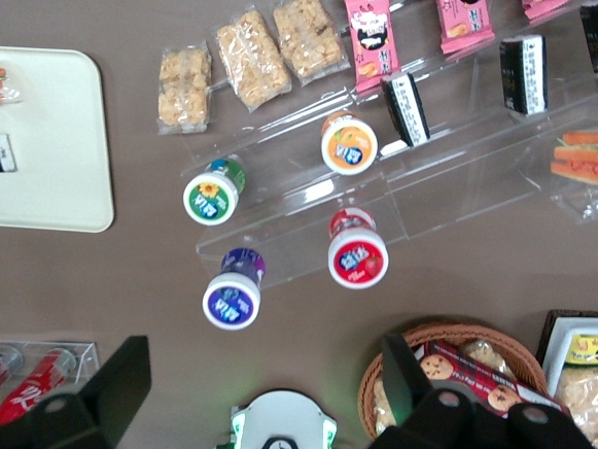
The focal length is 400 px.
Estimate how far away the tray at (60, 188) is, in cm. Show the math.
Physical size ≈ 26.9 cm
Edge pixels: (37, 48), (37, 228)
Size in pixels = 228 − 48 = 180 px
Depth = focal length × physical size / size in pixels = 400 × 26.9 / 180 = 59.8 cm
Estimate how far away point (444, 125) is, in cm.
53.8
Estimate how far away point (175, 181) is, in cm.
58.7
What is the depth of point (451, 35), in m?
0.449
